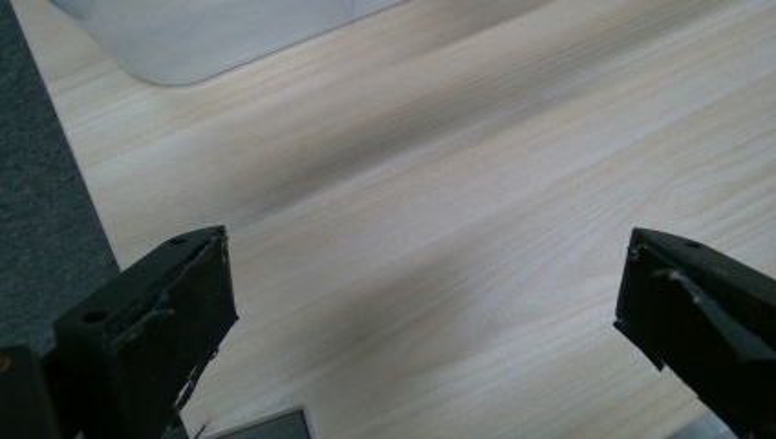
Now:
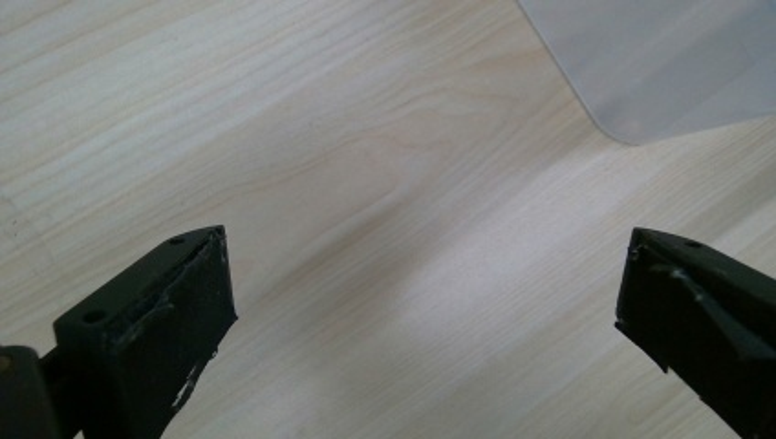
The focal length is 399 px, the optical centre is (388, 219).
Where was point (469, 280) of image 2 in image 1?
[504, 32]
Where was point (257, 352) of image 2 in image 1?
[273, 63]
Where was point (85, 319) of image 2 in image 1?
on the gripper
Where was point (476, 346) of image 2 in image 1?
[508, 98]
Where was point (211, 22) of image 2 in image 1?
out of view
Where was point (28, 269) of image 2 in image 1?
out of view
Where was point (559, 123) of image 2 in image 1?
out of view
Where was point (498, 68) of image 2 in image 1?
out of view
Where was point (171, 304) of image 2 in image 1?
on the gripper
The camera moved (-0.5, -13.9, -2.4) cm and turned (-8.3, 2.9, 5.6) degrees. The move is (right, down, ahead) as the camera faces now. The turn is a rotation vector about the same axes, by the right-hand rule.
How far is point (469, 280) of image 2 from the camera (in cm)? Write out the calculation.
Same point in image 1: (504, 32)
Lens distortion: small
Corrected for the turn = (504, 32) rotated by (8.3, -2.9, -5.6) degrees = (468, -52)
Parallax in y = -52 − 280 = -332 px
Pixels from centre = -52 − 219 = -271 px
Depth = (focal length × move down − pixels from centre × move ahead) / parallax = (399 × (-13.9) − (-271) × (-2.4)) / (-332) = (-5546.1 − 650.4) / (-332) = -6196.5 / (-332) = 18.7 cm
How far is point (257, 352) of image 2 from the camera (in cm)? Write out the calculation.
Same point in image 1: (273, 63)
Lens distortion: small
Corrected for the turn = (273, 63) rotated by (8.3, -2.9, -5.6) degrees = (223, 3)
Parallax in y = 3 − 352 = -349 px
Pixels from centre = 3 − 219 = -216 px
Depth = (focal length × move down − pixels from centre × move ahead) / parallax = (399 × (-13.9) − (-216) × (-2.4)) / (-349) = (-5546.1 − 518.4) / (-349) = -6064.5 / (-349) = 17.4 cm
